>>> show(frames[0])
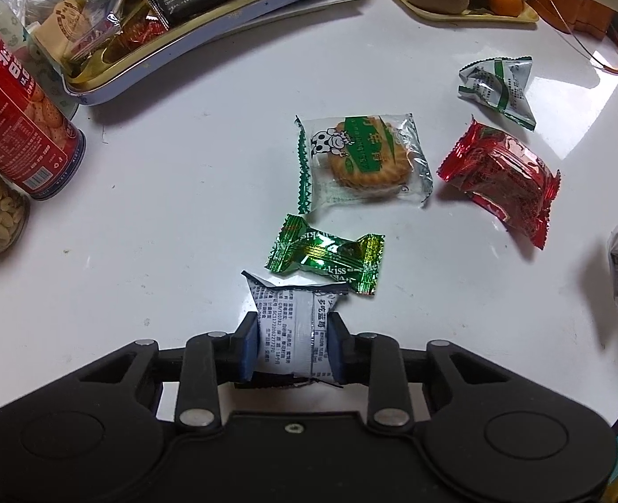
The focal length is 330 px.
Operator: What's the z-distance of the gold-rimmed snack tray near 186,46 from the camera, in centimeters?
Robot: 21.0 cm
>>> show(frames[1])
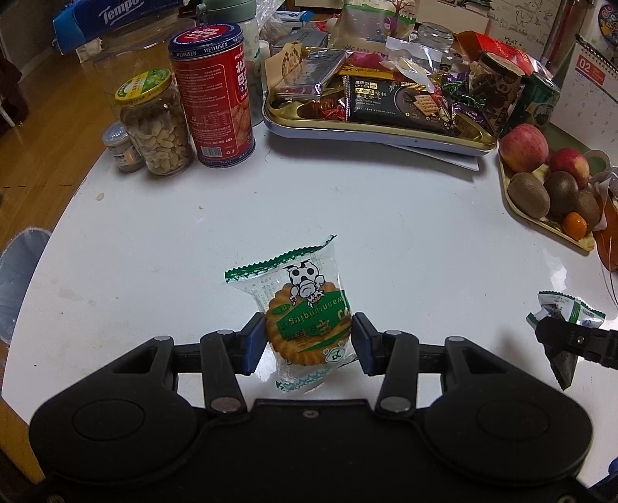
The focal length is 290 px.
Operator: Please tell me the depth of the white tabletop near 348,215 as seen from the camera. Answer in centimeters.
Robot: 29.0 cm
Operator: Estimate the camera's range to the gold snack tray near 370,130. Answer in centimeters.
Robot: 28.9 cm
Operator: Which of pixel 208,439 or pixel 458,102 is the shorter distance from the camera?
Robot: Pixel 208,439
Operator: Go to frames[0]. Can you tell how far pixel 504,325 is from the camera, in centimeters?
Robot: 16.4 cm
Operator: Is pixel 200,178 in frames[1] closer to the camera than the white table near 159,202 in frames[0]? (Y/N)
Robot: N
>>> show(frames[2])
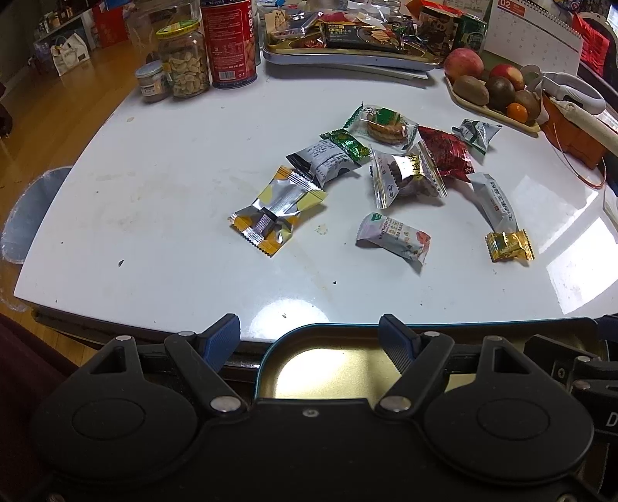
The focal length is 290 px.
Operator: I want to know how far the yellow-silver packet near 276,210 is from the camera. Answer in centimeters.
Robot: 23.8 cm
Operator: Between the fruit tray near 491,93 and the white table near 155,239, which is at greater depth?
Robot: The fruit tray
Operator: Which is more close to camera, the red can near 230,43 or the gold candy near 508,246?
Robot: The gold candy
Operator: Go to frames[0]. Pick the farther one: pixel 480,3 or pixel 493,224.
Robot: Pixel 480,3
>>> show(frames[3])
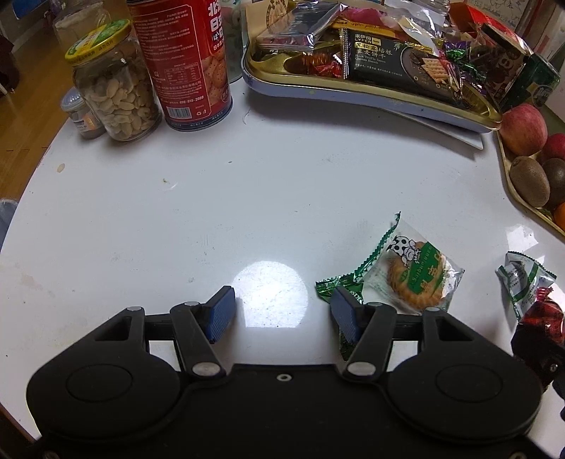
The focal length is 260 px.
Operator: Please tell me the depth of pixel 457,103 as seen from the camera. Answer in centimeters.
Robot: 19.9 cm
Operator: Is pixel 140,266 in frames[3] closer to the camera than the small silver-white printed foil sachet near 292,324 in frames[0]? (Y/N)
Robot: N
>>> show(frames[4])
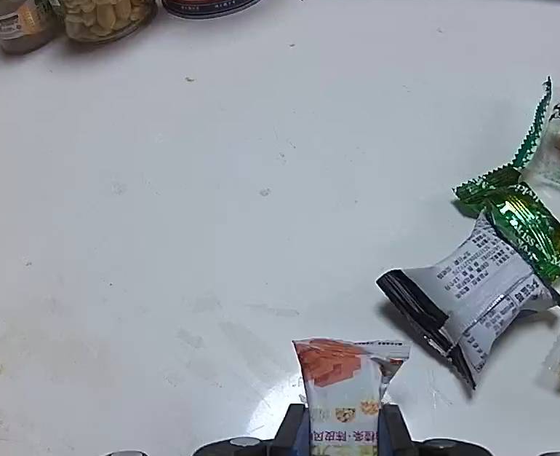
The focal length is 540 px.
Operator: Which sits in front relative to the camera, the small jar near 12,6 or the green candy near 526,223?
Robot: The green candy
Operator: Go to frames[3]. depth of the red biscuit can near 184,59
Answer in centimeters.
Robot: 16.4 cm
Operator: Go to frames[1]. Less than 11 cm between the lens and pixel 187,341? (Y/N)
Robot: N
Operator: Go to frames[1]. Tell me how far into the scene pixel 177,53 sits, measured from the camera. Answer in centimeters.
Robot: 19.2 cm
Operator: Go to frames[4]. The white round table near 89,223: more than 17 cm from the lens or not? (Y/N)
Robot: Y
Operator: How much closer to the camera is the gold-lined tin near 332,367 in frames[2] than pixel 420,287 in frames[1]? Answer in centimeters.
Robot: 6.7 cm
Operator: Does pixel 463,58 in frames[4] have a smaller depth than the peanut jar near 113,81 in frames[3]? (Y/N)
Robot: N
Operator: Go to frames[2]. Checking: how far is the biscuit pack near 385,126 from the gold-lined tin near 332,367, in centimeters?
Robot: 26.1 cm
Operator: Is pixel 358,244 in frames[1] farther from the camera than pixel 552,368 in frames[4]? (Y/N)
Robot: Y
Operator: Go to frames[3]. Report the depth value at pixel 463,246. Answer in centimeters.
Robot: 20.0 cm
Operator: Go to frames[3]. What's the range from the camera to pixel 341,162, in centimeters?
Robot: 22.8 cm
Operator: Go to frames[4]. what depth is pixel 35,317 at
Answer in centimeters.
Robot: 22.1 cm
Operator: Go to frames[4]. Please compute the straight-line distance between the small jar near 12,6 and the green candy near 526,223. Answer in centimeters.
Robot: 32.6 cm
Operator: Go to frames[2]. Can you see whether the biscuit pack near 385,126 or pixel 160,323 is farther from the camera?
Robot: The biscuit pack near 385,126
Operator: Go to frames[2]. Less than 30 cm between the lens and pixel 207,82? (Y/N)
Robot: N
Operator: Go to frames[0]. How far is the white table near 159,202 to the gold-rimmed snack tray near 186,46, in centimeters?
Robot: 12.8 cm
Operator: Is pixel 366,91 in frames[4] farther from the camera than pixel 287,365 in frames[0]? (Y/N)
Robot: Y
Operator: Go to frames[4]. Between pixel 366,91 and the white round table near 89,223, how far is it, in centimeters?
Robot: 15.3 cm
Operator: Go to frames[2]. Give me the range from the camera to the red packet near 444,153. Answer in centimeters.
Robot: 26.5 cm
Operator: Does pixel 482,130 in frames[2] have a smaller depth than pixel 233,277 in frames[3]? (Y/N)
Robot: N
